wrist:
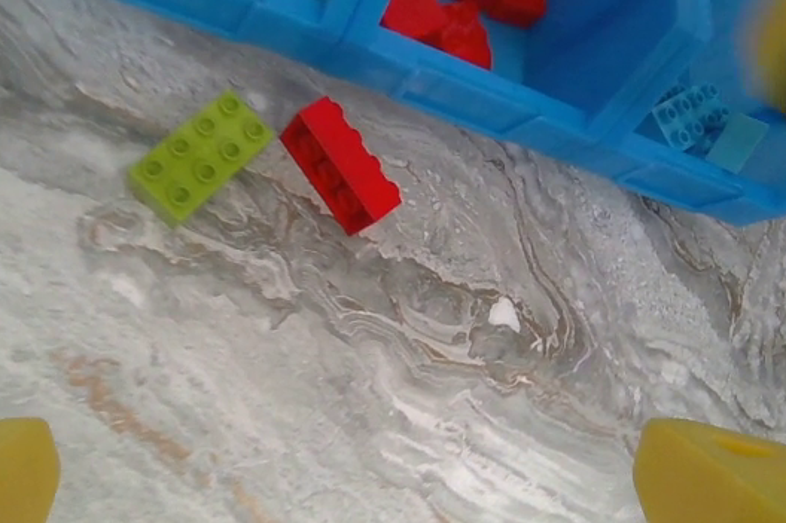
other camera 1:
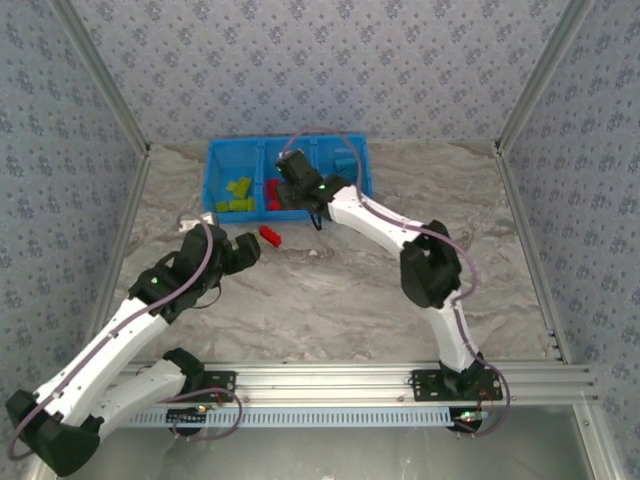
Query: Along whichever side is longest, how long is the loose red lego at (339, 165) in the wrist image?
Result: About 6.3 centimeters
